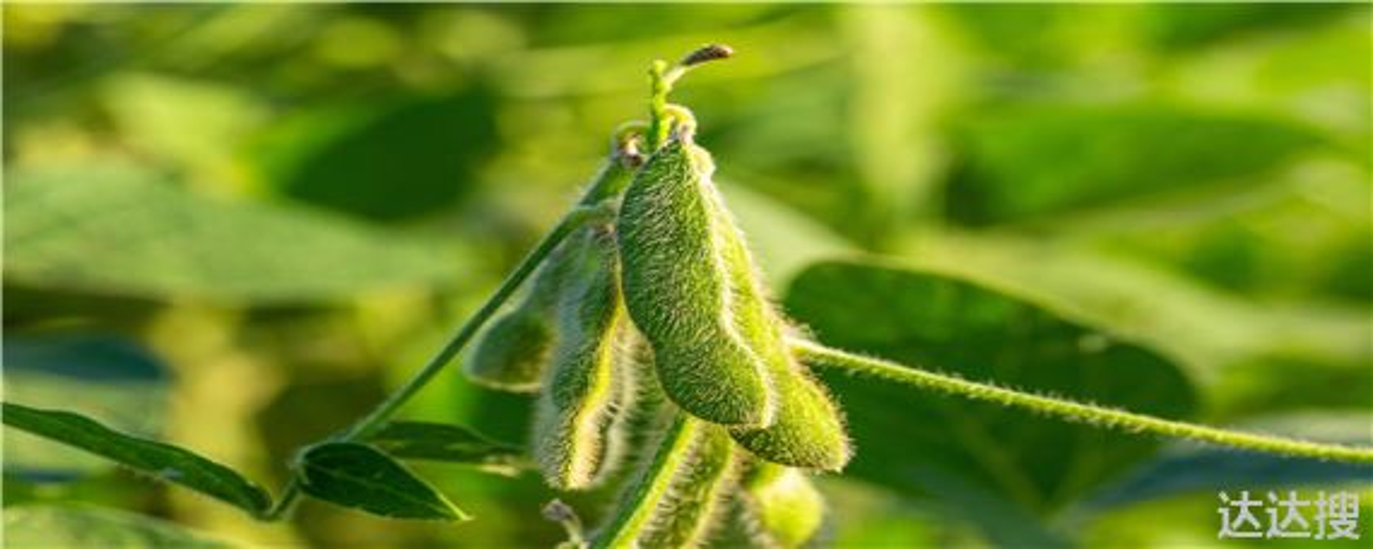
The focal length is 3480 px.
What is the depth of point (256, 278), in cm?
84.3
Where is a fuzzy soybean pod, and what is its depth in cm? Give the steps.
Position in the image: (786, 374)
Endpoints: (714, 198), (817, 468)
Apparent span = √((817 − 714)² + (468 − 198)²) = 289 px
Physical span ≈ 4.6 cm
Distance from the camera = focal length × physical span ÷ apparent span = 3480 × 4.6 ÷ 289 = 55.4 cm
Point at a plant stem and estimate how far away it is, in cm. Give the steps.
Position in the image: (480, 319)
Endpoints: (268, 516), (620, 174)
Apparent span = √((620 − 268)² + (516 − 174)²) = 491 px
Physical span ≈ 8.1 cm
Distance from the camera = focal length × physical span ÷ apparent span = 3480 × 8.1 ÷ 491 = 57.4 cm
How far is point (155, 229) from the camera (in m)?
0.853
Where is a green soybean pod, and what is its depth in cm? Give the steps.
Position in the image: (687, 292)
Endpoints: (649, 157), (726, 422)
Apparent span = √((726 − 649)² + (422 − 157)²) = 276 px
Physical span ≈ 4.3 cm
Distance from the camera = focal length × physical span ÷ apparent span = 3480 × 4.3 ÷ 276 = 54.2 cm
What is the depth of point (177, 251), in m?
0.846
